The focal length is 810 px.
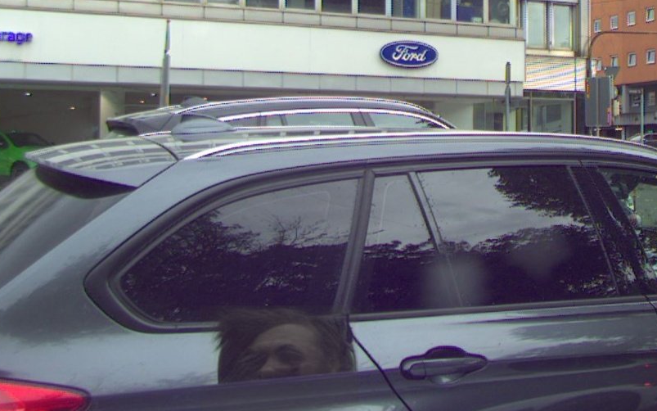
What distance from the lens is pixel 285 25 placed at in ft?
83.2

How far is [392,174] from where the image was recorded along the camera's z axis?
2248 mm

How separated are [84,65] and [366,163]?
2303cm

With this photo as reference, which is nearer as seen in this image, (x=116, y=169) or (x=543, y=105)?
(x=116, y=169)

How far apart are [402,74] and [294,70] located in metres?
3.78

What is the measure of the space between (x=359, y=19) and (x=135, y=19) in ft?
23.4

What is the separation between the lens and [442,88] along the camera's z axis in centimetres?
2734

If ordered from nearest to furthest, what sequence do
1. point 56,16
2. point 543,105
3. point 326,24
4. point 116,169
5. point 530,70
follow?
point 116,169 < point 56,16 < point 326,24 < point 530,70 < point 543,105

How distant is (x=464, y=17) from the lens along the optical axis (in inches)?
1077

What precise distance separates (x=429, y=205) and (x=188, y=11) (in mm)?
22374

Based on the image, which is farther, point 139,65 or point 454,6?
point 454,6

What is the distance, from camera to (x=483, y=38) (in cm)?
2758

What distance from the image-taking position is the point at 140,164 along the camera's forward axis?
78.2 inches

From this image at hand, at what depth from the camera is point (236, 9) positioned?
980 inches

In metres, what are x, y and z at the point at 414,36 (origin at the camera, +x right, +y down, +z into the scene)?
(2.92, -5.46, 26.67)

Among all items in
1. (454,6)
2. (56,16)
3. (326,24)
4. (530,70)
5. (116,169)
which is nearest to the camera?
(116,169)

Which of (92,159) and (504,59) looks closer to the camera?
(92,159)

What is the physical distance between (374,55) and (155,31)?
23.0 feet

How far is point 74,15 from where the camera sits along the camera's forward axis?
2348cm

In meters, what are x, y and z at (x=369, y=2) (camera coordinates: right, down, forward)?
(1.57, -7.43, 30.13)

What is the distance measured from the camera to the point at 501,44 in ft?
91.4

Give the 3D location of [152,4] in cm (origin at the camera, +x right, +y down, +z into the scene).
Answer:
(-525, -580, 2413)

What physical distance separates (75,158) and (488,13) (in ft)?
90.7
